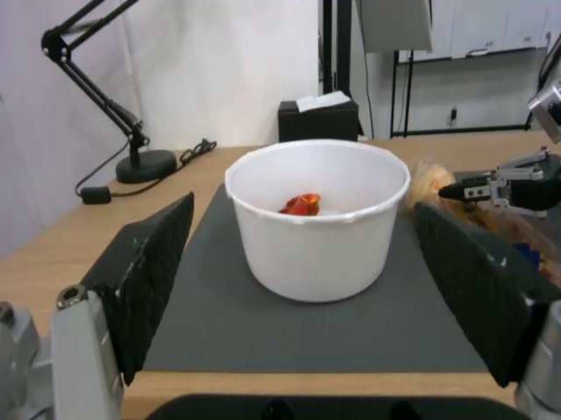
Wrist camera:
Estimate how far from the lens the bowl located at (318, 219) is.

10.2 in

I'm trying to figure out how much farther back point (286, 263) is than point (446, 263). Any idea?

7.7 in

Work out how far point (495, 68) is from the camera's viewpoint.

109.4 in

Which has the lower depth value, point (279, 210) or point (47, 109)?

Point (279, 210)

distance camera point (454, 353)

10.1 in

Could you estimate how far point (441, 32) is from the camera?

103.1 in

